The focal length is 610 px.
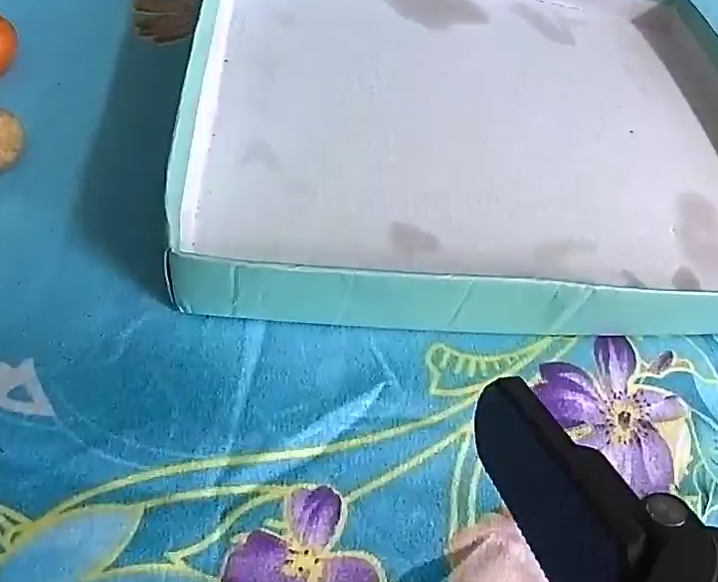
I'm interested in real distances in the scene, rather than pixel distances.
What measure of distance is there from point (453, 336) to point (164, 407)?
0.084 m

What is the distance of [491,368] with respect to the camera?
0.174 meters

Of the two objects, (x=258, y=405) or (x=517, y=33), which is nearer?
(x=258, y=405)

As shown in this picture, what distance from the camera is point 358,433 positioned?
0.160 m

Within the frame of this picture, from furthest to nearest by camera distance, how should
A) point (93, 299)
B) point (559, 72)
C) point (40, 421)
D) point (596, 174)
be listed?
point (559, 72)
point (596, 174)
point (93, 299)
point (40, 421)

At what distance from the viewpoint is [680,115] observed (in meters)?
0.236

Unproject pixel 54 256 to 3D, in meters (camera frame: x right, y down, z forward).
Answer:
(-0.096, -0.009, 0.176)

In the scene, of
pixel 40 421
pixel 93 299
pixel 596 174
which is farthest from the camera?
pixel 596 174

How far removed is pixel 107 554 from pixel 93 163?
0.436ft

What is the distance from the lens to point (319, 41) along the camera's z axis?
0.771 feet

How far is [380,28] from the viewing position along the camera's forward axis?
242mm

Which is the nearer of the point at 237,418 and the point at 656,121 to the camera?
the point at 237,418

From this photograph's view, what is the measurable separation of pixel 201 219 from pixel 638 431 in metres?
0.151

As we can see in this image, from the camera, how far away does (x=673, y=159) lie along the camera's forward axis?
0.222m

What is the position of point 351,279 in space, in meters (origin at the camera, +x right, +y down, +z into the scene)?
(-0.002, -0.003, 0.159)

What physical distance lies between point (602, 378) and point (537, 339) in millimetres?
25

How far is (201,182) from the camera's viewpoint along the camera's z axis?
0.629 feet

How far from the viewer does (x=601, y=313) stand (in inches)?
6.88

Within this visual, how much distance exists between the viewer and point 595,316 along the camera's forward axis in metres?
0.176

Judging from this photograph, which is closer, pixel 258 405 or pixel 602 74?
pixel 258 405

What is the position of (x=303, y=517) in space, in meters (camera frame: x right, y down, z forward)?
(-0.012, 0.058, 0.148)

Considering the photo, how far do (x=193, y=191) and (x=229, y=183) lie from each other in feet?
0.044

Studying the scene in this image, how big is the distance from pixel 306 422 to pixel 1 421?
8.5 cm
